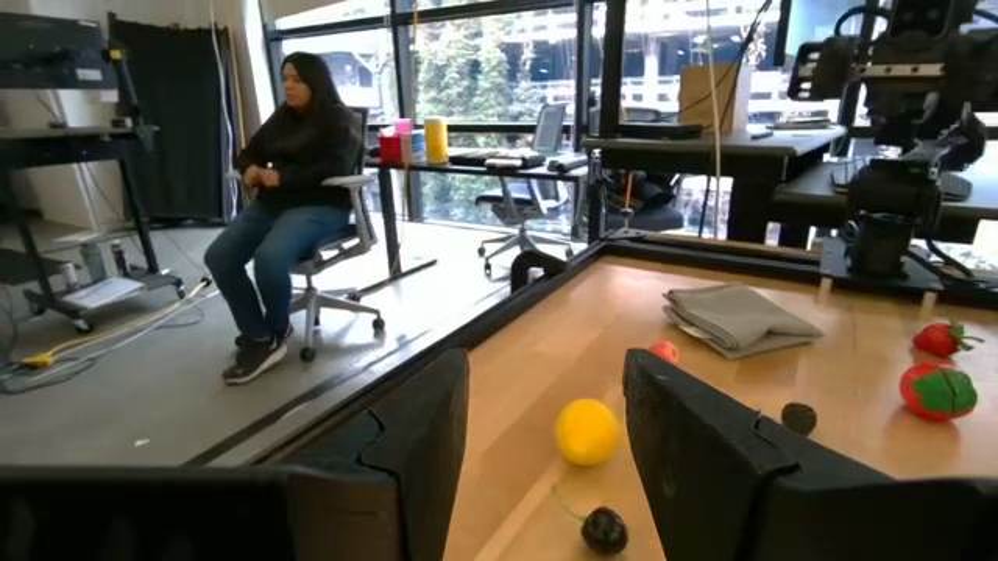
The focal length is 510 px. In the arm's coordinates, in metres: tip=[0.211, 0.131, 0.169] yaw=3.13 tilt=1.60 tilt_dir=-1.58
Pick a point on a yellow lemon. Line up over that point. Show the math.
Yellow lemon: pixel (587, 429)
Going straight down, the gripper lands: below the image
Gap right in the image ≈ 0.045 m
Gap up in the image ≈ 0.200 m
Image right, in the arm's axes = (cos(yaw), sin(yaw)) = (cos(3.13), sin(3.13)) = (-1.000, 0.012)
Image up, in the arm's axes = (-sin(yaw), cos(yaw)) = (-0.012, -1.000)
Move = gap right × image right + gap up × image up = 0.045 × (-1.000, 0.012) + 0.200 × (-0.012, -1.000) = (-0.047, -0.199) m
New position = tip + move = (0.211, 0.131) + (-0.047, -0.199) = (0.164, -0.068) m
Distance to move = √((-0.047)² + (-0.199)²) = 0.204 m
Lined up already (within 0.02 m)? 0.204 ≥ 0.02, so no
